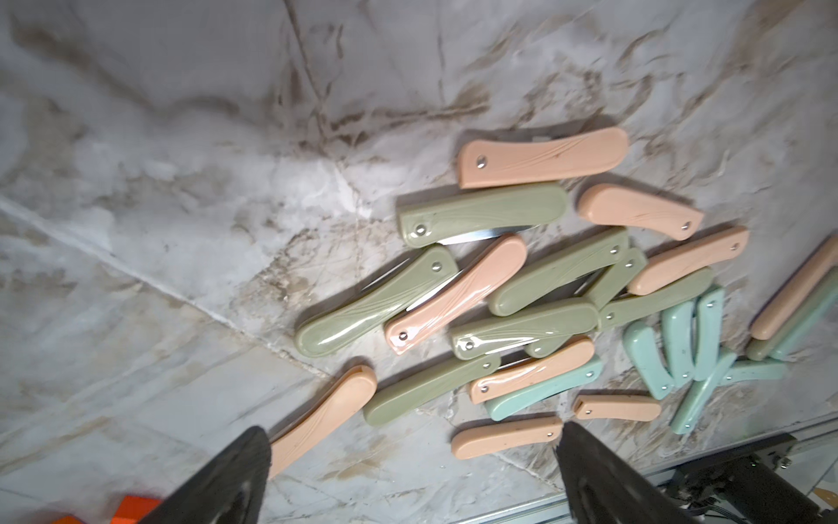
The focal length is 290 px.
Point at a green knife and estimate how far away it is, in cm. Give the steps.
Pixel: (443, 377)
Endpoints: (364, 415), (492, 354)
Span in the image = √((492 - 364)² + (415 - 354)²) = 142 px
True span ≈ 9.1 cm
Distance = focal length · true span / span in the image = 290 · 9.1 / 142 = 18.6 cm
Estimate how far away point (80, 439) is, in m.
0.160
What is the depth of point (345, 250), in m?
0.156
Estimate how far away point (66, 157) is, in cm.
11.6
